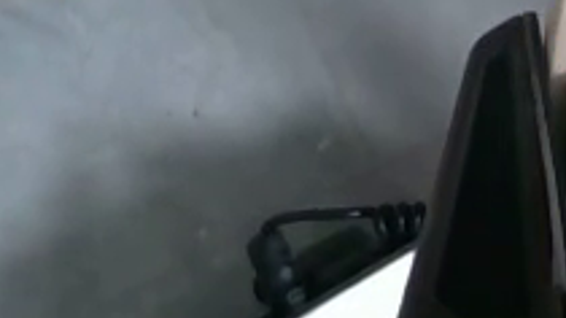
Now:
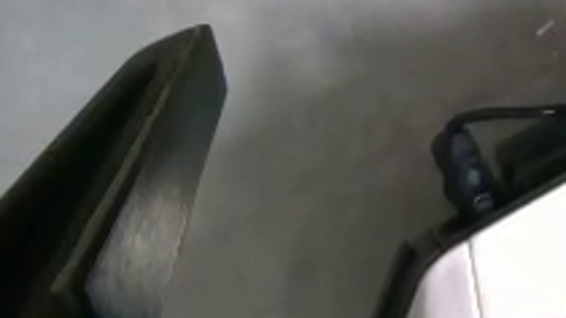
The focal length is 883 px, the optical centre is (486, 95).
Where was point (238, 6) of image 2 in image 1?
[40, 122]
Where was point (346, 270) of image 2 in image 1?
out of view
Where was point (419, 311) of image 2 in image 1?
out of view
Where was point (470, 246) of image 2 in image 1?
out of view
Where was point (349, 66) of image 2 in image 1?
[151, 181]
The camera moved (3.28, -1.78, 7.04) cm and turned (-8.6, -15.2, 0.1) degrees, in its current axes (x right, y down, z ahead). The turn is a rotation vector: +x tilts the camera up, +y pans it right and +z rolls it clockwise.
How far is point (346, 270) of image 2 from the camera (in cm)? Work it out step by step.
In image 1: out of view, so can't triangulate
Depth ≈ 67.9 cm
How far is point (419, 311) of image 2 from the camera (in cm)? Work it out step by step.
In image 1: out of view, so can't triangulate
Depth ≈ 44.7 cm
